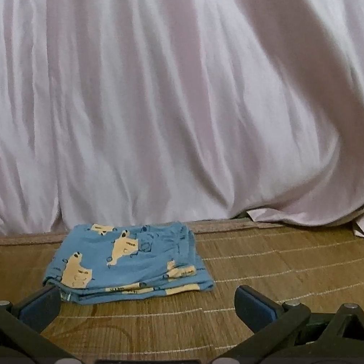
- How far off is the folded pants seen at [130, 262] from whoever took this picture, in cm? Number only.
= 37.7
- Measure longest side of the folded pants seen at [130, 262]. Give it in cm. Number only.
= 21.4
